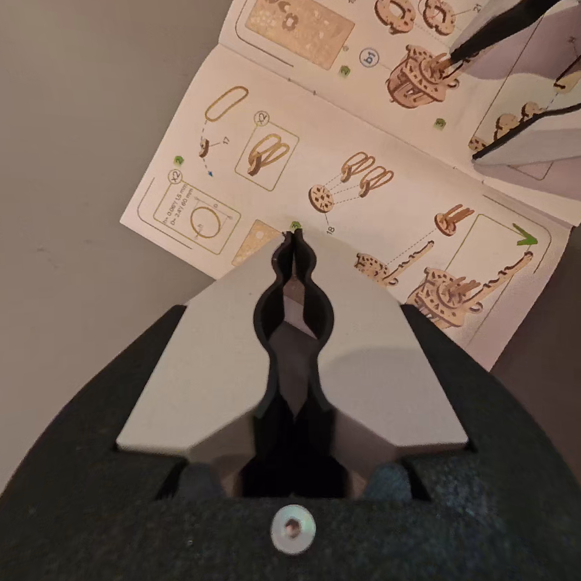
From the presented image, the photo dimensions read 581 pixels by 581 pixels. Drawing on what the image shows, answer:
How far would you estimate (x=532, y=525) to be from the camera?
55 millimetres

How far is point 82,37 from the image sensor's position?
0.531 ft

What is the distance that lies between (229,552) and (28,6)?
229mm

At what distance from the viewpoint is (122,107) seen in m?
0.161

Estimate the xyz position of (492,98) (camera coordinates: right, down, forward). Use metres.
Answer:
(0.081, -0.077, 0.142)

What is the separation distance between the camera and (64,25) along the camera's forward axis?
0.163m

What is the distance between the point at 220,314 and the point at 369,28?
0.136m

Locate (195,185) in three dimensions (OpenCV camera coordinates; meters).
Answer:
(-0.041, -0.046, 0.158)

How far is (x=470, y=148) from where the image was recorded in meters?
0.144

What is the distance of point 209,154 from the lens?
0.514ft

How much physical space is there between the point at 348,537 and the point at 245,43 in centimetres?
17.5

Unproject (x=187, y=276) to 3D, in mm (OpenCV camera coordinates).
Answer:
(-44, -7, 159)

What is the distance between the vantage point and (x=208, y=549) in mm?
49

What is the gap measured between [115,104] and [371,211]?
123 mm

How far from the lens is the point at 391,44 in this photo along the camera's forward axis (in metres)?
0.146

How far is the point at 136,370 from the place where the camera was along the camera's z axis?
0.261 feet
